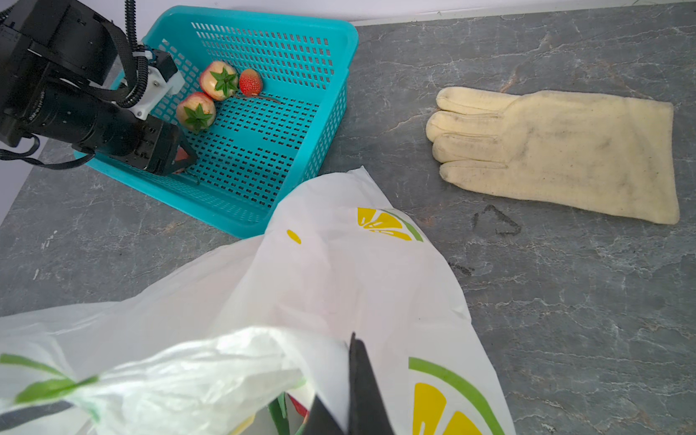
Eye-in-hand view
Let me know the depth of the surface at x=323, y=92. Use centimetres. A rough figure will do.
41 cm
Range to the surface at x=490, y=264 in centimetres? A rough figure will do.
31 cm
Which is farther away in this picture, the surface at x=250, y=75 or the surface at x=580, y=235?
the surface at x=250, y=75
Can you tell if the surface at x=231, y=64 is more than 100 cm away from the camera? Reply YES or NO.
NO
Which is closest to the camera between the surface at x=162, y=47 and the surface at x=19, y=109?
the surface at x=19, y=109
